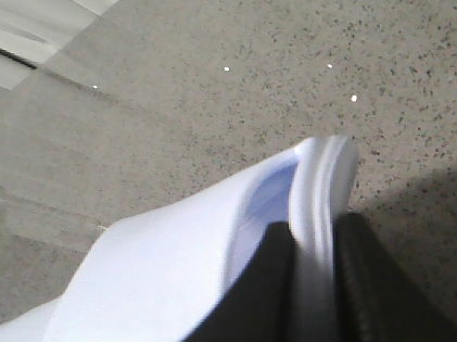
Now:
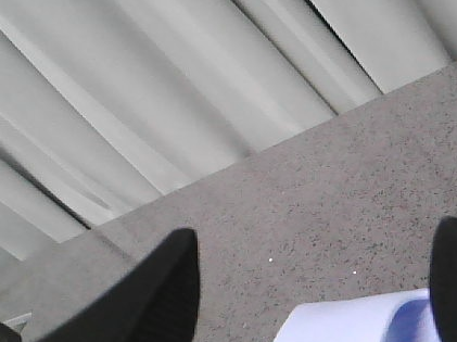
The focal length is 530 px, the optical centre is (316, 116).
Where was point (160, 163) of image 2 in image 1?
out of view
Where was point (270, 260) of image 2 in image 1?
[226, 69]
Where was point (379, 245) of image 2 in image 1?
[355, 26]
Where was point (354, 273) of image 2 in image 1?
[329, 66]
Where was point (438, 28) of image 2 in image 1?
out of view
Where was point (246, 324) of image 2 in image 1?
[211, 149]
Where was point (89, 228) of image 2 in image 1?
[35, 68]
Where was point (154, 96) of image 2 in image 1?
out of view
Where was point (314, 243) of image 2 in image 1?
[274, 39]
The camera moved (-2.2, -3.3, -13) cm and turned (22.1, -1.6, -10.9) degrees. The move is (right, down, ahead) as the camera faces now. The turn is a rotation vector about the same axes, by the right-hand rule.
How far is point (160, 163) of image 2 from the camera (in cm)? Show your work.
Same point in image 1: out of view, so can't triangulate
Depth ≈ 84.7 cm
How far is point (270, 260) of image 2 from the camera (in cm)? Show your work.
Same point in image 1: (226, 69)
Lens distortion: small
Corrected for the turn = (226, 69) rotated by (-22.1, 1.6, 10.9) degrees = (229, 261)
Shift in x = 229 - 270 = -41 px
Pixels from centre = 229 - 316 = -87 px
Depth = (focal length · move right - pixels from centre · move ahead) / shift = (530 · (-2.2) - (-87) · (-13)) / (-41) = (-1166 - 1131) / (-41) = -2297 / (-41) = 56.0 cm
